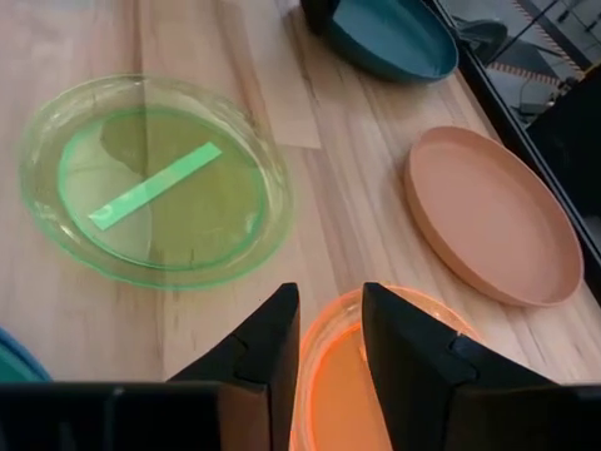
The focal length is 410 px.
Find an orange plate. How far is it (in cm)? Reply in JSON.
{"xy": [338, 420], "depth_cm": 21.8}
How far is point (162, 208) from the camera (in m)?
0.242
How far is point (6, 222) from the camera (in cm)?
20.2
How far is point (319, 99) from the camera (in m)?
0.365
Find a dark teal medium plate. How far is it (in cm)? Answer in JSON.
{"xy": [388, 35], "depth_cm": 47.5}
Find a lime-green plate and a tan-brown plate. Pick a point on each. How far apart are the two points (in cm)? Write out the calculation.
Lime-green plate: at (157, 193), depth ≈ 24.6 cm
Tan-brown plate: at (488, 213), depth ≈ 37.9 cm
Gap across the image ≈ 26.4 cm
Depth gap = 37.9 − 24.6 = 13.3 cm
Distance = √(gap across the image² + depth gap²) = √(26.4² + 13.3²) = 29.6 cm
